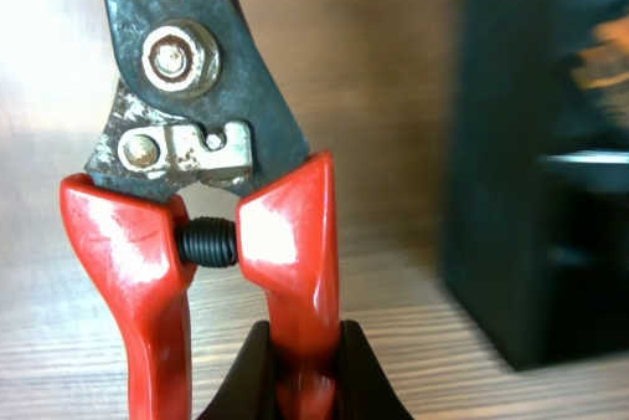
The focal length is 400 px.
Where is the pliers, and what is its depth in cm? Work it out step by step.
Pixel: (202, 128)
Endpoints: (75, 248), (333, 171)
Span in pixels = √((333 - 75)² + (248 - 171)²) = 269 px
Real span ≈ 4.7 cm
Depth = focal length · real span / span in pixels = 400 · 4.7 / 269 = 7.0 cm
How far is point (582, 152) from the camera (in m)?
0.23
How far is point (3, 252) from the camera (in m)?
0.21
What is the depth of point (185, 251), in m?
0.07
